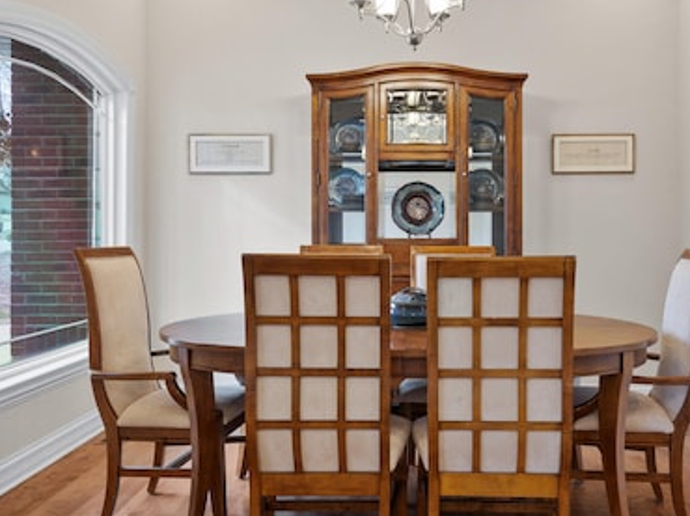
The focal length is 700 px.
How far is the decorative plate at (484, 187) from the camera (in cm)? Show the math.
Opposite edges: (486, 168), (486, 211)
True span: about 24.1 cm
Apparent span = 211 - 168 = 43 px
Distance from the camera = focal length * true span / apparent span = 700 * 24.1 / 43 = 392.3 cm
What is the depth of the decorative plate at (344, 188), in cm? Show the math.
Opposite edges: (346, 167), (346, 208)
True span: about 23.0 cm
Apparent span = 208 - 167 = 41 px
Distance from the camera = focal length * true span / apparent span = 700 * 23.0 / 41 = 392.7 cm
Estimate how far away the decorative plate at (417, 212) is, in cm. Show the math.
Opposite edges: (417, 181), (417, 236)
True span: about 31.2 cm
Apparent span = 236 - 181 = 55 px
Distance from the camera = focal length * true span / apparent span = 700 * 31.2 / 55 = 397.1 cm
